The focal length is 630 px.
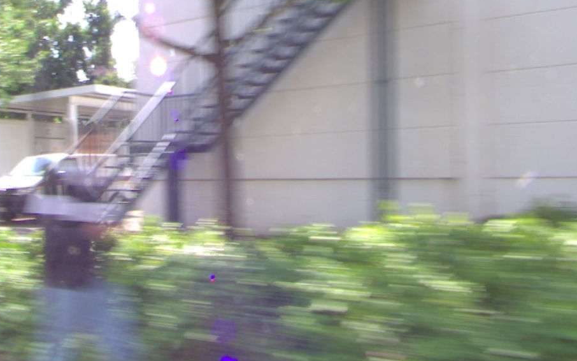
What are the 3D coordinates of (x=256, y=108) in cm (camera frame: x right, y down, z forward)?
(-60, -126, 1140)

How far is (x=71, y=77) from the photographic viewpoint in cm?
5171

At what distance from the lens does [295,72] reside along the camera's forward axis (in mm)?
11050

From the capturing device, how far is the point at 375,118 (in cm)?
960

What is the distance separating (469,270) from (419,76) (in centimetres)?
606

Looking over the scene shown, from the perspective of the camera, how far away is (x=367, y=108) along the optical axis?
34.5ft

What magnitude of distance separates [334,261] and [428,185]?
5.73 metres

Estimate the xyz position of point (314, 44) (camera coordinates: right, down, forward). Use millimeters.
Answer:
(421, -2217, 10844)

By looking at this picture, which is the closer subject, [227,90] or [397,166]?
[227,90]

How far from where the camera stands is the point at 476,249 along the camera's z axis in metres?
5.05

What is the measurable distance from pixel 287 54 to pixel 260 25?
4.69m

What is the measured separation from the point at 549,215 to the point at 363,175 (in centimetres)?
313

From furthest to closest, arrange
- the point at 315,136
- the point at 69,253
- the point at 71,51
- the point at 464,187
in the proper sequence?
the point at 71,51, the point at 315,136, the point at 464,187, the point at 69,253

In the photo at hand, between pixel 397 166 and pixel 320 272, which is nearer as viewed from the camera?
pixel 320 272

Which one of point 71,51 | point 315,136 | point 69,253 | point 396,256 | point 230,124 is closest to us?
point 69,253

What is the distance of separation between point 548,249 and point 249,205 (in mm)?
7623

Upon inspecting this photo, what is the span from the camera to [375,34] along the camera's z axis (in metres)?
9.62

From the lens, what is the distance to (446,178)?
32.8 ft

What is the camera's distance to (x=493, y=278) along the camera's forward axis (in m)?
3.77

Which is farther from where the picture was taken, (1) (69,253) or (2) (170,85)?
(2) (170,85)

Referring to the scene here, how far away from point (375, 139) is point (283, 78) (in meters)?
2.33

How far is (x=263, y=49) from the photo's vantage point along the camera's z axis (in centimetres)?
1136

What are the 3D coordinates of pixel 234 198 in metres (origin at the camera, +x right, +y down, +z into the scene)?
(-0.59, 0.19, 6.78)
